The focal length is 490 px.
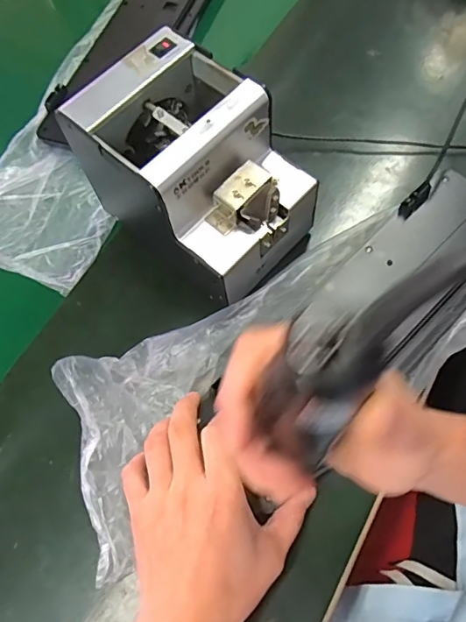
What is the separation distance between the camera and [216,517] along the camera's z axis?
34.0 centimetres

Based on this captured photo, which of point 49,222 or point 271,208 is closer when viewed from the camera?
point 271,208

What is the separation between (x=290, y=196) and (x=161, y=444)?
0.233 metres

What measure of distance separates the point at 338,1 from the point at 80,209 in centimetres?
42.5

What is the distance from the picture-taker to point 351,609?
487 millimetres

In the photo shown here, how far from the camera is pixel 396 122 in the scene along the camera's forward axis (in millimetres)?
548

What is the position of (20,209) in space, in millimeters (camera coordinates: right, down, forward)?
(-233, -111, 542)

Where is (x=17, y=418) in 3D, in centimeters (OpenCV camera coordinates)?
(-19.2, 9.6, 44.1)

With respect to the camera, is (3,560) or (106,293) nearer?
(3,560)

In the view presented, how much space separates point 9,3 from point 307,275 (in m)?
0.712

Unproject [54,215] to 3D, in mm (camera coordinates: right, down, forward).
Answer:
(-194, -104, 540)

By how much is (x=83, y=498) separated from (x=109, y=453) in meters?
0.039

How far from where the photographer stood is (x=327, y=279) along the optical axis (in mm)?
463

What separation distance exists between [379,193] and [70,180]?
33.9 cm

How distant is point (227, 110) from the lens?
1.260 feet

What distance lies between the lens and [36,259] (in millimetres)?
517

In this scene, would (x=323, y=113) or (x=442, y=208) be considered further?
(x=323, y=113)

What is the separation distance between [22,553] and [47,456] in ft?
0.249

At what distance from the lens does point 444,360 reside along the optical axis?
16.32 inches

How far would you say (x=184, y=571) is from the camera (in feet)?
1.074

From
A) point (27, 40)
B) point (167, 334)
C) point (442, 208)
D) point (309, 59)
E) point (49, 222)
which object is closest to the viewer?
point (167, 334)

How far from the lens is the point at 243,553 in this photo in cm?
33.8

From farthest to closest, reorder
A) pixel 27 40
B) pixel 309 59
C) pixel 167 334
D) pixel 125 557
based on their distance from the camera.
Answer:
pixel 27 40 → pixel 309 59 → pixel 167 334 → pixel 125 557
